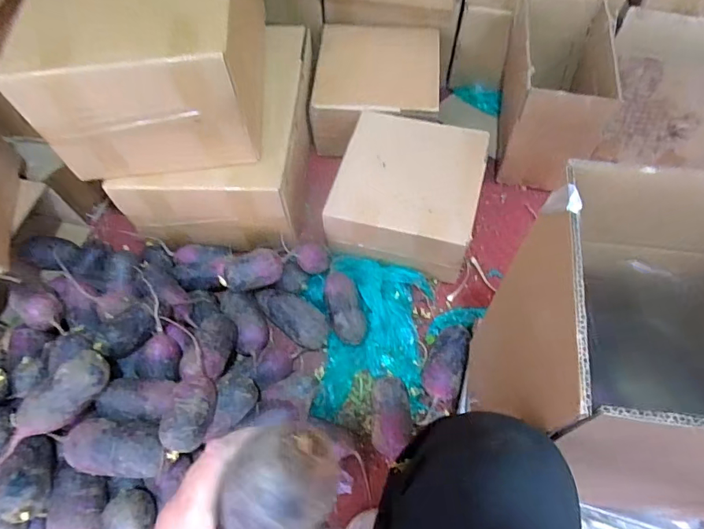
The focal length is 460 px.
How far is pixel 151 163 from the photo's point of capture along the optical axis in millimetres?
726

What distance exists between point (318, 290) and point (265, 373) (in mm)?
169

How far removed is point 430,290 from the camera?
85.2 cm

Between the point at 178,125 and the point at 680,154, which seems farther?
the point at 680,154

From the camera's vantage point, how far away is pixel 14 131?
0.940 m

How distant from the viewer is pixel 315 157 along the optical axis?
3.287ft

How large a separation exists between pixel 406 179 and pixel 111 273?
0.541 m

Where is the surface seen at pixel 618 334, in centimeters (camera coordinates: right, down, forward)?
(30.8, 8.1, 53.4)

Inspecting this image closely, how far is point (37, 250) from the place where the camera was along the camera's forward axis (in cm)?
87.3

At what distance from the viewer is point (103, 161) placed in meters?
0.714

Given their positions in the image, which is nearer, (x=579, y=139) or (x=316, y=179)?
(x=579, y=139)

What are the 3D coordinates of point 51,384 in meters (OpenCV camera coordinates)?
(-0.384, 0.153, 0.591)

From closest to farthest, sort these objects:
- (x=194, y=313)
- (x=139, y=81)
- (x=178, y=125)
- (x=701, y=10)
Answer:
1. (x=139, y=81)
2. (x=178, y=125)
3. (x=194, y=313)
4. (x=701, y=10)

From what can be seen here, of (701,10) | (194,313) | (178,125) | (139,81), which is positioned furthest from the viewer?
(701,10)

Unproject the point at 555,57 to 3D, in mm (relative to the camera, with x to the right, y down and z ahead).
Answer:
(397, -403, 902)

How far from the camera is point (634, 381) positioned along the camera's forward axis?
21.02 inches

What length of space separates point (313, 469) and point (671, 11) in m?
1.091

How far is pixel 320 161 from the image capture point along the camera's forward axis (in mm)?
1006

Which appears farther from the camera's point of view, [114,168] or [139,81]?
[114,168]

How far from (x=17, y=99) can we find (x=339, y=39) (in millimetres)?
633

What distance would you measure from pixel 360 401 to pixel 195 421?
0.931 ft

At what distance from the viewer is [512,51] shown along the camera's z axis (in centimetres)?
97.1
